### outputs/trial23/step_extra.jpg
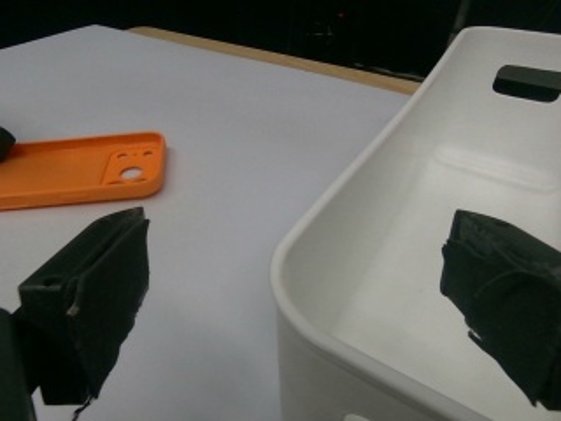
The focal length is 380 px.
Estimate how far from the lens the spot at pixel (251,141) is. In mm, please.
about 327 millimetres
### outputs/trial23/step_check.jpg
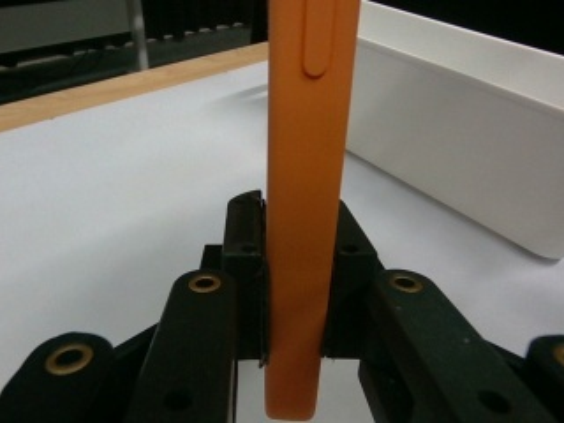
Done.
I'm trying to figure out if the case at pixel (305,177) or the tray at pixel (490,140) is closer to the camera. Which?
the case
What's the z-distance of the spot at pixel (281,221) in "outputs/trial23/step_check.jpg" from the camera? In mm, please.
about 72 millimetres
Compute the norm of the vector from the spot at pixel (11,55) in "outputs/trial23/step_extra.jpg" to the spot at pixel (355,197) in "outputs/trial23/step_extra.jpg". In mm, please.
about 559 millimetres
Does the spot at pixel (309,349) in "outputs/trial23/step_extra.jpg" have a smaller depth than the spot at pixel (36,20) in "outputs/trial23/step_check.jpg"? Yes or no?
yes
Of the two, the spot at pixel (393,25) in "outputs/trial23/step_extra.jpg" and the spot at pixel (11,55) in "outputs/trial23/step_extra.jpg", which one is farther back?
the spot at pixel (393,25) in "outputs/trial23/step_extra.jpg"
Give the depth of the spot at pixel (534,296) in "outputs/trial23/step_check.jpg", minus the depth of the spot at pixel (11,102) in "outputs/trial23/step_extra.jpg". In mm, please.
-130 millimetres
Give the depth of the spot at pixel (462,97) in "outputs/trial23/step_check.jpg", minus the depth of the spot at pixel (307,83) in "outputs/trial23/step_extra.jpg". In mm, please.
-182 millimetres
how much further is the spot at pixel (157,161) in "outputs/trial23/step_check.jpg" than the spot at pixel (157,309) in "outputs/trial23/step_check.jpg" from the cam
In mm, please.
about 99 millimetres
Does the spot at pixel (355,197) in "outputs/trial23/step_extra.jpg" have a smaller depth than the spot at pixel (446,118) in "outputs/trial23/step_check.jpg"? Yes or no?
yes
